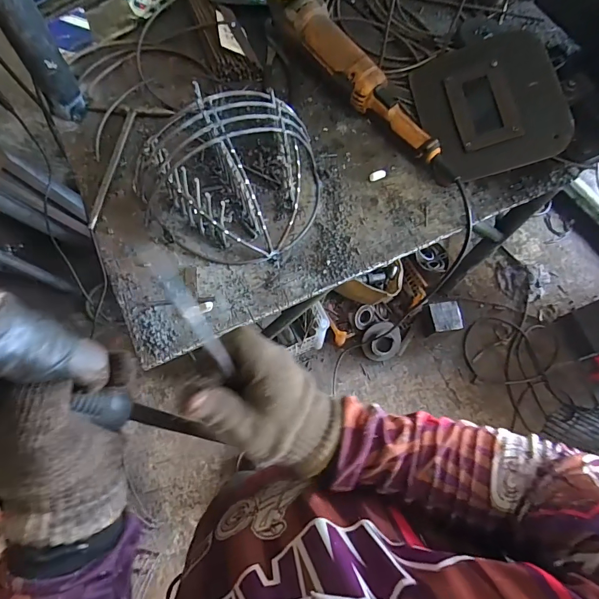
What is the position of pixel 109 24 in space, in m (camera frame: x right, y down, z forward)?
(-0.308, -0.447, 0.639)

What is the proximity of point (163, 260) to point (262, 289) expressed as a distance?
0.452ft

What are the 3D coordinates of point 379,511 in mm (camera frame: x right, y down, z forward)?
(66, 174, 322)

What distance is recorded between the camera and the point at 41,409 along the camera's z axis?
0.212 m

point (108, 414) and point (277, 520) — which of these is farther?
point (277, 520)

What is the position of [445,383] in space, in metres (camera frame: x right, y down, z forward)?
(0.505, 0.291, 1.359)

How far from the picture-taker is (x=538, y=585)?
19.2cm

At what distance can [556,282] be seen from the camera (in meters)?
1.451

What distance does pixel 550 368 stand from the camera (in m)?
1.439

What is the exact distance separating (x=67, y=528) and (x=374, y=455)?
0.702ft

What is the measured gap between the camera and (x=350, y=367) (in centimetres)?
134.6

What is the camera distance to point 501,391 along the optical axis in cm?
128.7

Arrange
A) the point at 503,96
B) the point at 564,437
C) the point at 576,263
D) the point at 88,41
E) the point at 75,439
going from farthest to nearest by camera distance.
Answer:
the point at 576,263 → the point at 564,437 → the point at 88,41 → the point at 503,96 → the point at 75,439

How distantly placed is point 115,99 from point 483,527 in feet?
2.343

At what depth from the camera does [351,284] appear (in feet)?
4.084

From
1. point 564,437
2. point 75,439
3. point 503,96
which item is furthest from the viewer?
point 564,437

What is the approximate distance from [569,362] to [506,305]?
281 millimetres

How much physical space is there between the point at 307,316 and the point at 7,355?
1086mm

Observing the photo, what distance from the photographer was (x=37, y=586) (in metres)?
0.234

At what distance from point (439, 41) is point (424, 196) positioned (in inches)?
11.45

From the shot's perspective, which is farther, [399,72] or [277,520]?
[399,72]

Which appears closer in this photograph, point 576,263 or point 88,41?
point 88,41

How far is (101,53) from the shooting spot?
2.095ft
